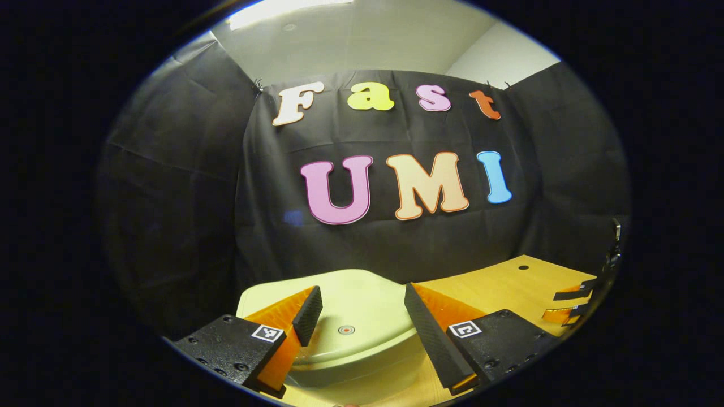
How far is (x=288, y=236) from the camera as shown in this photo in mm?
695

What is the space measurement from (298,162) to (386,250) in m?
0.547

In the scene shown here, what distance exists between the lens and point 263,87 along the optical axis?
2.554 ft

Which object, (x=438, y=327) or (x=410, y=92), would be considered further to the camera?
(x=410, y=92)

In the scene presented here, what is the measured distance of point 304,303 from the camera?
108 millimetres

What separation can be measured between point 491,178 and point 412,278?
0.636m

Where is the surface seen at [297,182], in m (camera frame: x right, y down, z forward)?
(-0.262, -0.120, 0.706)

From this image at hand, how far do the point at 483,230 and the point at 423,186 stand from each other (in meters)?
0.368

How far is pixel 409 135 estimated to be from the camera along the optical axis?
0.719 m

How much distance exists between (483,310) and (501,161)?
76.4 cm

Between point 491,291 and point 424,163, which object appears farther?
point 424,163

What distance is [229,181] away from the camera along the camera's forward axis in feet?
2.084

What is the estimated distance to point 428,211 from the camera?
2.258 ft

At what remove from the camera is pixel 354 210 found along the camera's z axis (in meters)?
0.689

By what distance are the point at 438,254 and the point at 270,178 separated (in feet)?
2.640

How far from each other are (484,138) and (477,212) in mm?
435

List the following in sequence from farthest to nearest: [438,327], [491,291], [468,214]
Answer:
[468,214]
[491,291]
[438,327]

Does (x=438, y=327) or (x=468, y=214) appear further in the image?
(x=468, y=214)

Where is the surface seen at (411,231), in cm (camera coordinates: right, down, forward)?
(19.9, 10.5, 68.9)

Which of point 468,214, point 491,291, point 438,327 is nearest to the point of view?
point 438,327

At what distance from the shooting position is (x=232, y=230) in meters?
0.635

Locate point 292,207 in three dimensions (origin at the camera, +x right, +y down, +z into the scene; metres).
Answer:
(-0.277, -0.001, 0.699)

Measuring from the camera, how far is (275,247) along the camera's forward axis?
2.259 ft
